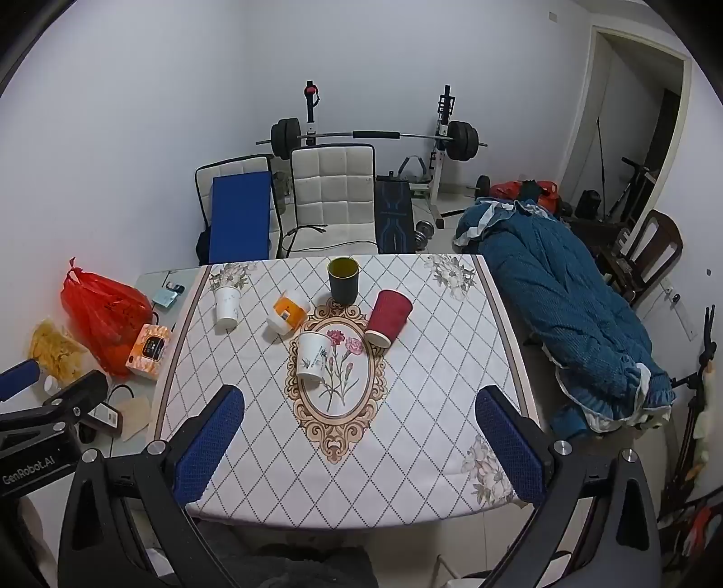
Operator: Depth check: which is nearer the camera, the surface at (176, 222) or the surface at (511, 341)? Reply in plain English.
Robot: Looking at the surface at (176, 222) and the surface at (511, 341), what sits nearer the lens is the surface at (511, 341).
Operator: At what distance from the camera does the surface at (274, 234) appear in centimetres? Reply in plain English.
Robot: The camera sees the surface at (274, 234) at a depth of 137 centimeters.
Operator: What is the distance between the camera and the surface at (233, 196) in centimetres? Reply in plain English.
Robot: Looking through the camera, the surface at (233, 196) is about 113 centimeters away.
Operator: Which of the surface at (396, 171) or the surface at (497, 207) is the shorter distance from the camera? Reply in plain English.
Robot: Looking at the surface at (396, 171) and the surface at (497, 207), what sits nearer the lens is the surface at (497, 207).
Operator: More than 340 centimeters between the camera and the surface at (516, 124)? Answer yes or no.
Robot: no
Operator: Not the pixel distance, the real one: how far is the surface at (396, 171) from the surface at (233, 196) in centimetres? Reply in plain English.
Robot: The distance of the surface at (396, 171) from the surface at (233, 196) is about 161 centimeters.
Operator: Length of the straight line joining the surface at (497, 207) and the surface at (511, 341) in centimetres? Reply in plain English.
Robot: The distance of the surface at (497, 207) from the surface at (511, 341) is about 134 centimeters.
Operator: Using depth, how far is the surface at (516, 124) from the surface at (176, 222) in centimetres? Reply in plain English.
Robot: The real-world distance between the surface at (516, 124) and the surface at (176, 222) is approximately 267 centimeters.
